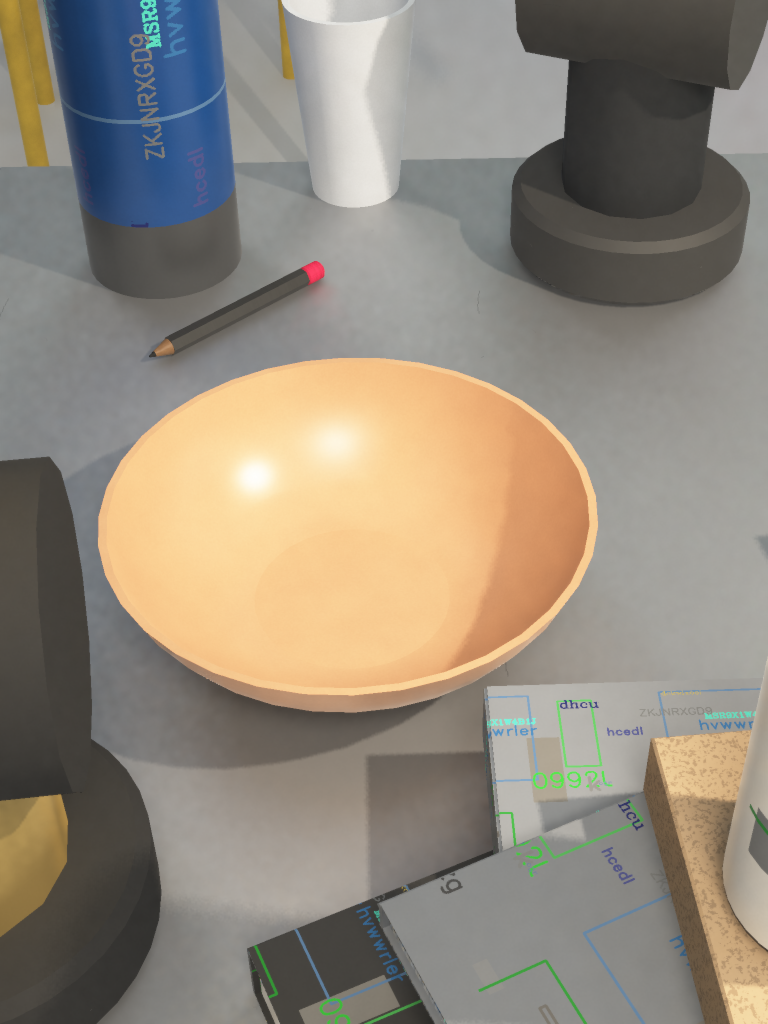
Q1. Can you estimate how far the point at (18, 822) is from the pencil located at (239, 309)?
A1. 35.0cm.

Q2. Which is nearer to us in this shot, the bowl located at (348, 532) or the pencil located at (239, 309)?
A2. The bowl.

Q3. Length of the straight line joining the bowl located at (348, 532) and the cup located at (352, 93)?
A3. 25.4cm.

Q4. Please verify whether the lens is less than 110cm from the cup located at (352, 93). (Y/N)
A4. Y.

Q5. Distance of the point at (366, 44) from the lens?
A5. 73.1cm.

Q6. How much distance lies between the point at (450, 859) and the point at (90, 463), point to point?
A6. 24.9cm.

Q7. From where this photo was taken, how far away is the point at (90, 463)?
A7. 65.1cm.

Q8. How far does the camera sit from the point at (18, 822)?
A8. 42.3cm.

